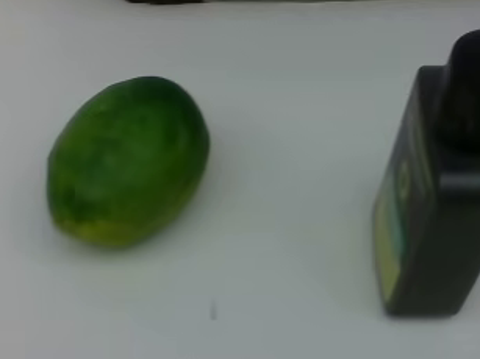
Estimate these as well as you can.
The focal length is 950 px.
Judging by the image, how wide do you think the green fruit is?
8.1 cm

distance camera the green fruit
38.8 cm

